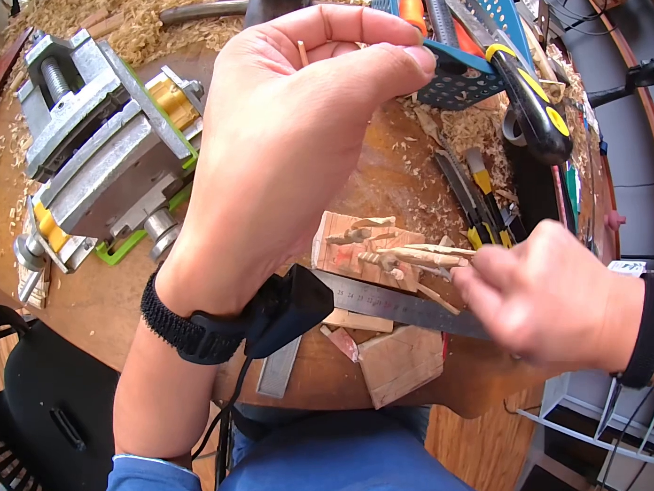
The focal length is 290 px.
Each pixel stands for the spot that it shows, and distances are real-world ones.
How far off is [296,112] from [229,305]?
0.283 ft

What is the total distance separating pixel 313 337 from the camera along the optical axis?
261 mm

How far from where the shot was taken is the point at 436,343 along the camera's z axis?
0.938ft

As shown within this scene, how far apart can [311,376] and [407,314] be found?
0.112 m

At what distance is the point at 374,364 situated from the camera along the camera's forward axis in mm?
265

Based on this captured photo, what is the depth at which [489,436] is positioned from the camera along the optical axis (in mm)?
1378

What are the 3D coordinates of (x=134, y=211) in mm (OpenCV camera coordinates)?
(-122, -23, 153)

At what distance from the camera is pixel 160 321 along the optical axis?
0.362 feet

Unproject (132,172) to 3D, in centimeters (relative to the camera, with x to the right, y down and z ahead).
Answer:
(-12.6, -4.9, 15.3)

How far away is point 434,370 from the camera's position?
11.32 inches

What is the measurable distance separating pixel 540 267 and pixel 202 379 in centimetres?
22.4

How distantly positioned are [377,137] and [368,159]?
29 mm

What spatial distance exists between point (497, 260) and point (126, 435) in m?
0.297

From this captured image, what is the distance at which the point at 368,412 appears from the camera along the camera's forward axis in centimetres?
40.3

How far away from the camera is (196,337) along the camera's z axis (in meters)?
0.115

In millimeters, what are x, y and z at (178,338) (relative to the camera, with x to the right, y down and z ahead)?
(-66, 41, 112)

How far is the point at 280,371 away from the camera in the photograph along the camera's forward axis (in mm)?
244
